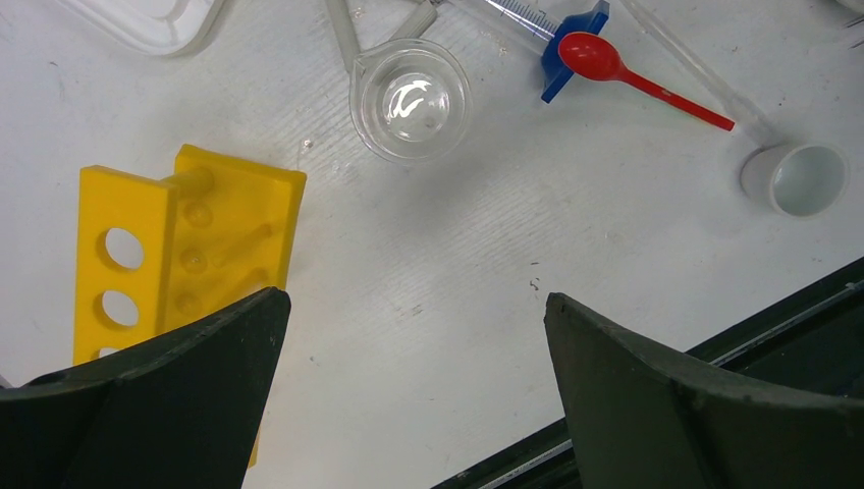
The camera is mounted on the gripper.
[request] Suppose the white crucible @ <796, 179> is pushed on its right side, camera view. Does it slide toward the red spatula @ <653, 87>?
a. yes b. no
[reply] a.
[request] If the gripper must avoid moving toward the white crucible @ <796, 179>, should it shift left or right in the camera image?
a. left b. right
[reply] a.
[request] Suppose a haze effect is added that grows stronger toward the top of the picture; which of the red spatula @ <653, 87> or the white crucible @ <796, 179> looks hazier?
a. the white crucible b. the red spatula
[reply] b.
[request] With pixel columns counted from the left edge, is the centre column minus the red spatula @ <653, 87>'s column negative or positive?
a. positive b. negative
[reply] b.
[request] To slide the yellow tube rack @ <194, 239> away from the centre of the photo, which side of it should you push on, right or left?
a. right b. left
[reply] a.
